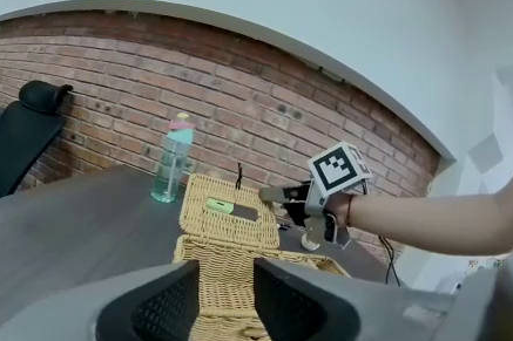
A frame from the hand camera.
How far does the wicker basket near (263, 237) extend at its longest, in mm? Somewhere around 178 mm.
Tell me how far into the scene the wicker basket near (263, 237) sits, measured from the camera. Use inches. Roughly 11.9 in.
